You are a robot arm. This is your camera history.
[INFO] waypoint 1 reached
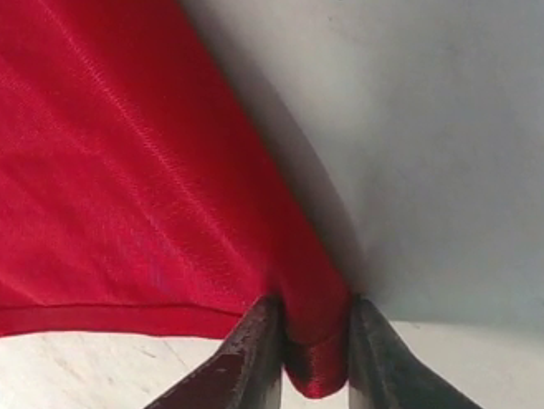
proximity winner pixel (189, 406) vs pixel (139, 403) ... pixel (189, 406)
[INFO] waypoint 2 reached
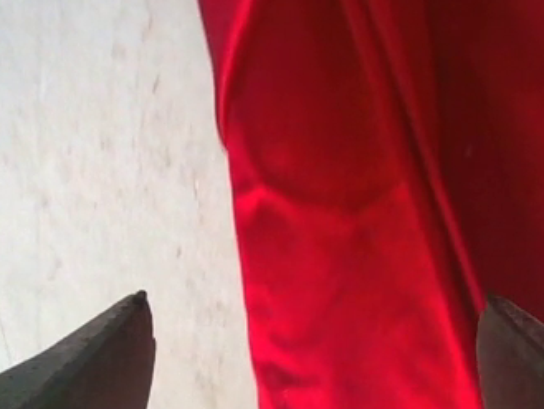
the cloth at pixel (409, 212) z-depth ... 19.4 cm
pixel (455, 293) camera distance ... 19.2 cm
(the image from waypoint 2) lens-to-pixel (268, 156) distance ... 21.3 cm
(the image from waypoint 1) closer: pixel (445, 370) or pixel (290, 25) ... pixel (290, 25)
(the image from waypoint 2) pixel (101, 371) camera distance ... 11.3 cm
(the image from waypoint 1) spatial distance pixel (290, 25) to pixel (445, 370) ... 7.9 cm
